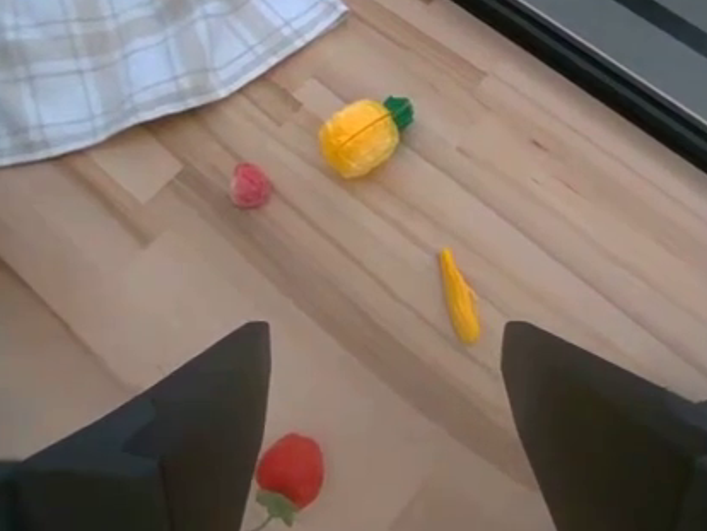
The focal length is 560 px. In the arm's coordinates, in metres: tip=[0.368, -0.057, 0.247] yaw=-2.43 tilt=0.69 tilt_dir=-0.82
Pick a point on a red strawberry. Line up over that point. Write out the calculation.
Red strawberry: at (292, 472)
Going straight down, the gripper lands at: (371, 406)
Offset right in the picture ≈ -0.046 m
Offset up in the picture ≈ -0.038 m
Picture right, in the arm's axes = (cos(yaw), sin(yaw)) = (cos(-2.43), sin(-2.43)) = (-0.757, -0.653)
Picture up, in the arm's axes = (-sin(yaw), cos(yaw)) = (0.653, -0.757)
Move = offset right · picture right + offset up · picture up = -0.046 · (-0.757, -0.653) + (-0.038) · (0.653, -0.757) = (0.010, 0.059) m
New position = tip + move = (0.368, -0.057) + (0.010, 0.059) = (0.378, 0.002) m
Distance to move = √(0.010² + 0.059²) = 0.060 m
Lined up already (within 0.02 m)? 0.060 ≥ 0.02, so no
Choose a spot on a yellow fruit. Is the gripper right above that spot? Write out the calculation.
Yellow fruit: at (361, 135)
Going straight down, the gripper lands at: (371, 406)
Offset right in the picture ≈ -0.005 m
Offset up in the picture ≈ 0.173 m
Picture right, in the arm's axes = (cos(yaw), sin(yaw)) = (cos(-2.43), sin(-2.43)) = (-0.757, -0.653)
Picture up, in the arm's axes = (-sin(yaw), cos(yaw)) = (0.653, -0.757)
Move = offset right · picture right + offset up · picture up = -0.005 · (-0.757, -0.653) + 0.173 · (0.653, -0.757) = (0.117, -0.128) m
New position = tip + move = (0.368, -0.057) + (0.117, -0.128) = (0.485, -0.185) m
Distance to move = √(0.117² + (-0.128)²) = 0.173 m
Lined up (within 0.02 m)? 0.173 ≥ 0.02, so no
